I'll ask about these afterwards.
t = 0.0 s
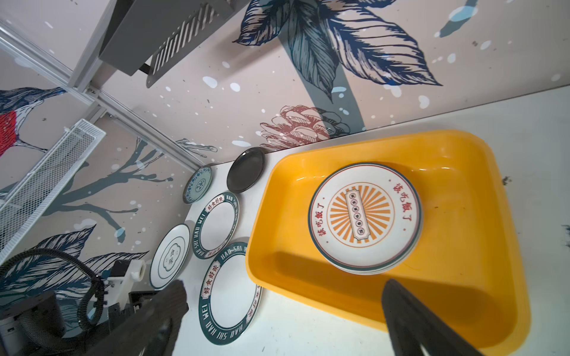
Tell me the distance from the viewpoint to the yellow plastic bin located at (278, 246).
Maybe 417 mm.

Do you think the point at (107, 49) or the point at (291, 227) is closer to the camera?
the point at (107, 49)

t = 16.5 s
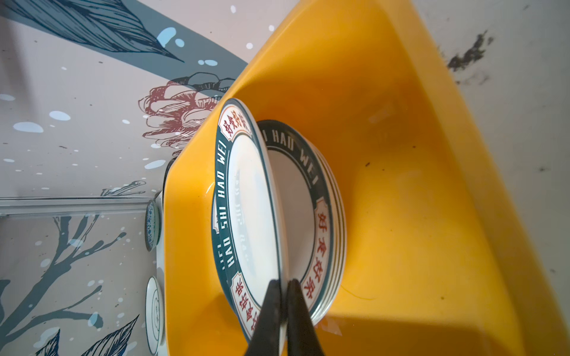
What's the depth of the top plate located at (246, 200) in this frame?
About 199 mm.

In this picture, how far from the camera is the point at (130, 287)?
I'd estimate 613 mm.

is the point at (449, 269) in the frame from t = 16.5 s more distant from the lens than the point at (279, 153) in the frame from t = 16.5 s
no

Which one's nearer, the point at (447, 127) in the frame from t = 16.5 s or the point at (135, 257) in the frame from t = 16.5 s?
Looks like the point at (447, 127) in the frame from t = 16.5 s.

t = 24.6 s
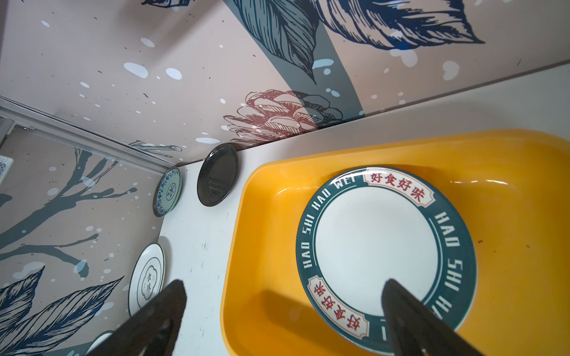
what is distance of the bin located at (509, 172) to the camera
Around 192 mm.

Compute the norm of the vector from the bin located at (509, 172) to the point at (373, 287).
Looks like 170 mm.

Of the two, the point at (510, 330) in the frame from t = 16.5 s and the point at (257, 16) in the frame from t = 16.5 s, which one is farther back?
The point at (257, 16) in the frame from t = 16.5 s, I'd say.

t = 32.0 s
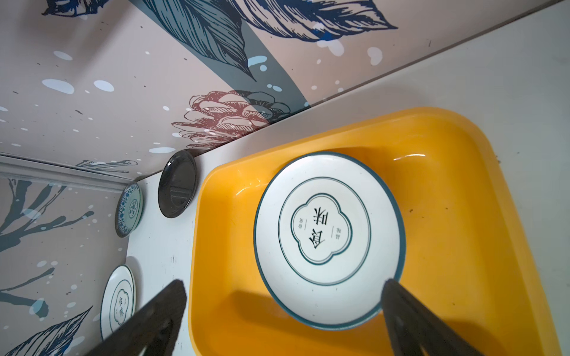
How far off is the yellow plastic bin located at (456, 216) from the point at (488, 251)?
approx 43 mm

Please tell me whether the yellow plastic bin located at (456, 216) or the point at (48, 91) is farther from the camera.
Looks like the point at (48, 91).

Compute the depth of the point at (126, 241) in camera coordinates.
That's 616 mm.

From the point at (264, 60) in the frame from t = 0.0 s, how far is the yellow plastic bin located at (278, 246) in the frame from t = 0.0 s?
It's about 355 mm.

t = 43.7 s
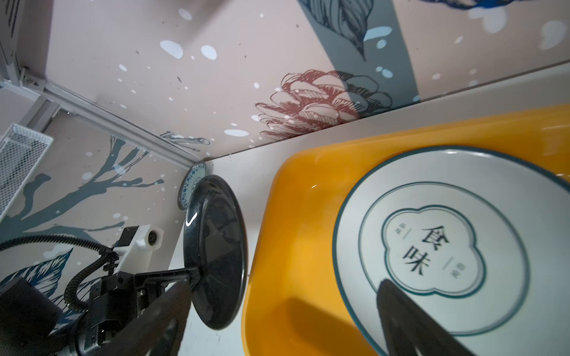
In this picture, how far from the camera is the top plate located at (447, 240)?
Depth: 179 mm.

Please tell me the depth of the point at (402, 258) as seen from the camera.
I'd estimate 194 mm.

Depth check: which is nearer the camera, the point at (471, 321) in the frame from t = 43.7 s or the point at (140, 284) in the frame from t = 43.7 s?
The closer one is the point at (471, 321) in the frame from t = 43.7 s.

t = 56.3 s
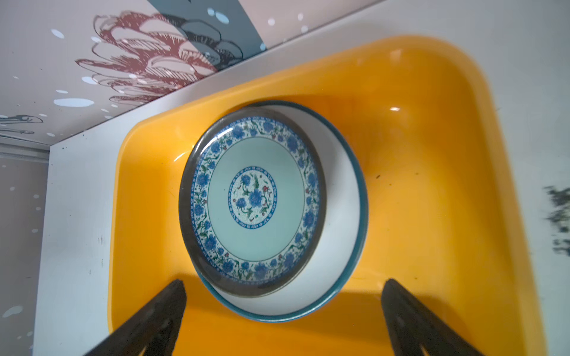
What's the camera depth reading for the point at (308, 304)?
Approximately 164 mm.

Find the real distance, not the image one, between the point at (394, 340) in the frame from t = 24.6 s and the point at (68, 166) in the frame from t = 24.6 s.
~732 mm

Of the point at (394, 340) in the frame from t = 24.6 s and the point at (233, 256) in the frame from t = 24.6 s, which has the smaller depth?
The point at (394, 340) in the frame from t = 24.6 s, by the look of it.

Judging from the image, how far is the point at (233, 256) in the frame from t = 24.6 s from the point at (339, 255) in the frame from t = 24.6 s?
About 156 mm apart.

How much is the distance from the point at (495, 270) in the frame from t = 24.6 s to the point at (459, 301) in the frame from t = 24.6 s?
It's about 60 mm.

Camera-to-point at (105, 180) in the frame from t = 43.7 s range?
It's 519 mm away.

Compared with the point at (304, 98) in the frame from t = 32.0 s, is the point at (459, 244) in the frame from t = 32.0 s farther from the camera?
no

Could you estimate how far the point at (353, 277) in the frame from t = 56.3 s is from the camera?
Around 196 mm.

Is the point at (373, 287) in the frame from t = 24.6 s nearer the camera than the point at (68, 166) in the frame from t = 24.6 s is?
yes

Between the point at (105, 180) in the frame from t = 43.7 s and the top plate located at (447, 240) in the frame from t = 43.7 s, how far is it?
Just about 700 mm.

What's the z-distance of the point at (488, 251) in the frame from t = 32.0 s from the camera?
Approximately 168 mm.

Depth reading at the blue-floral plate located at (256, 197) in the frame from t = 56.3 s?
It's roughly 189 mm from the lens.

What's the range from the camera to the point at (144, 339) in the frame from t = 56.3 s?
The camera is 67 mm from the point at (144, 339) in the frame from t = 56.3 s.

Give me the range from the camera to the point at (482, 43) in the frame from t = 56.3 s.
Estimated at 175 mm.

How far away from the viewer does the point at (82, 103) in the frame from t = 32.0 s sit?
I'd estimate 330 mm.

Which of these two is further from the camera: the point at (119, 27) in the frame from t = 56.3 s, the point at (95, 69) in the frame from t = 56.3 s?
The point at (95, 69) in the frame from t = 56.3 s is deeper.

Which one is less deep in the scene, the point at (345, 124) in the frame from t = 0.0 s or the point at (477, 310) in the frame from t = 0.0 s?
It looks like the point at (477, 310) in the frame from t = 0.0 s is nearer.

